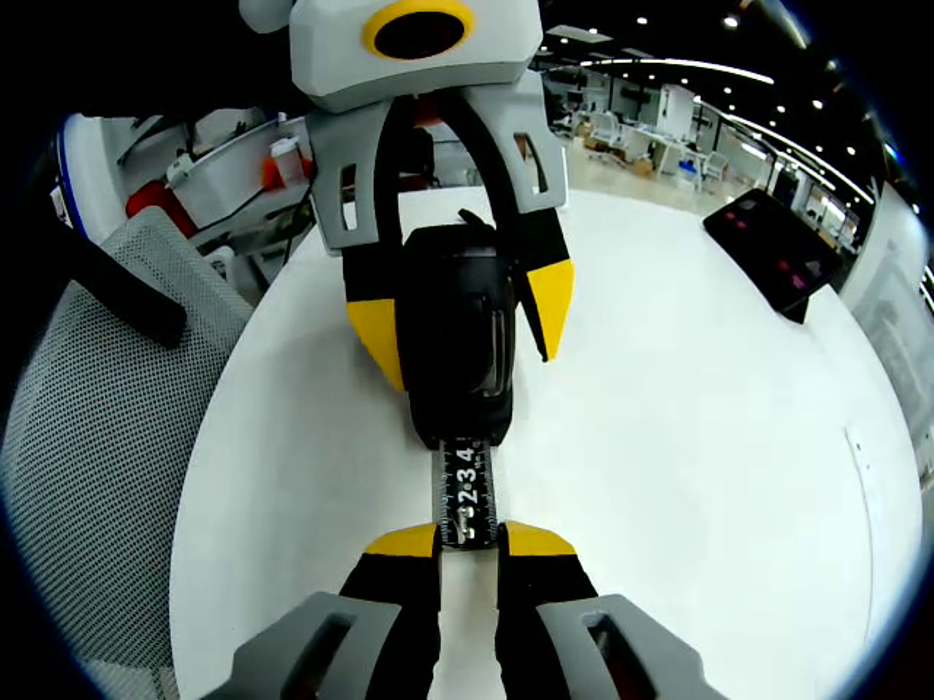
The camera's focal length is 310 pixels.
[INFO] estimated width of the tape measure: 2.3 cm.
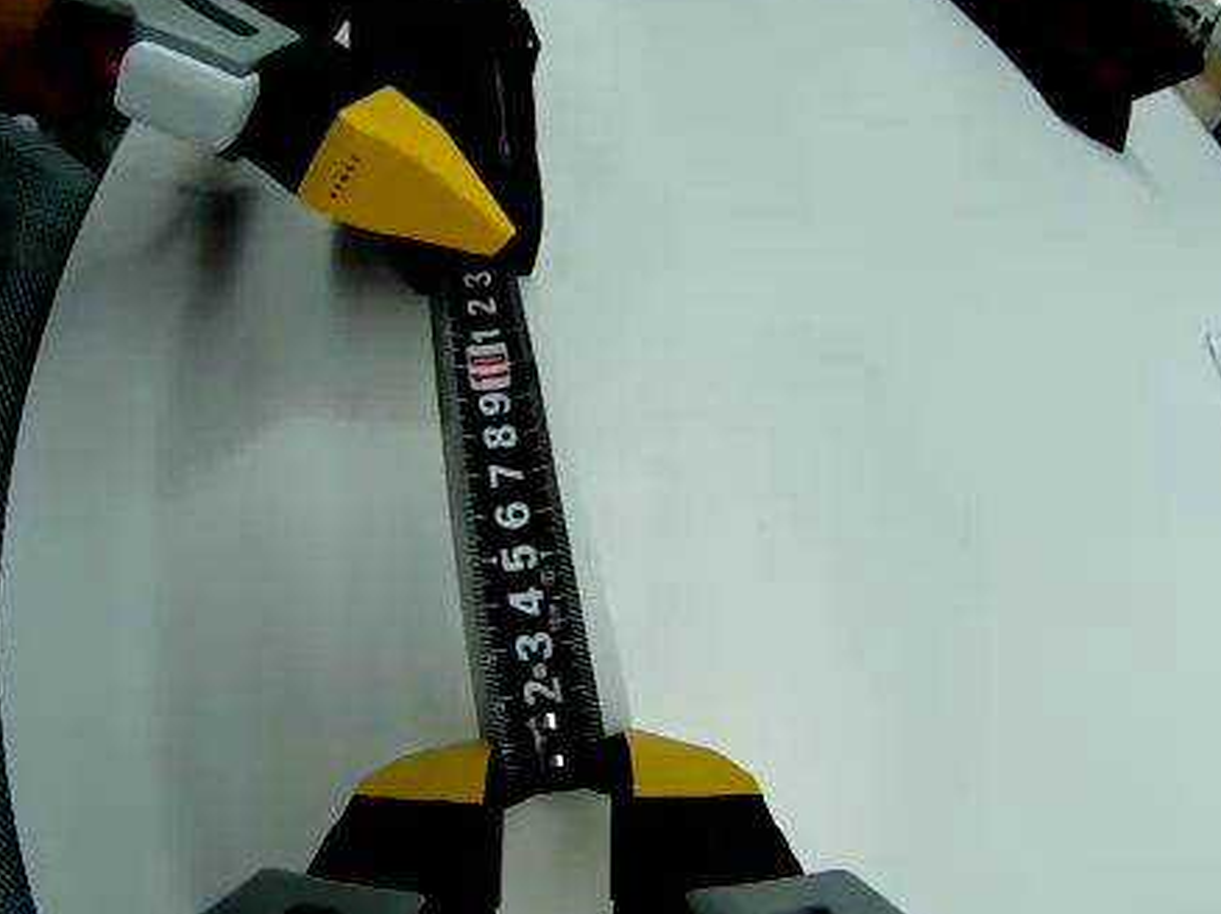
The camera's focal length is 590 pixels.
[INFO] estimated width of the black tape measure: 2.3 cm.
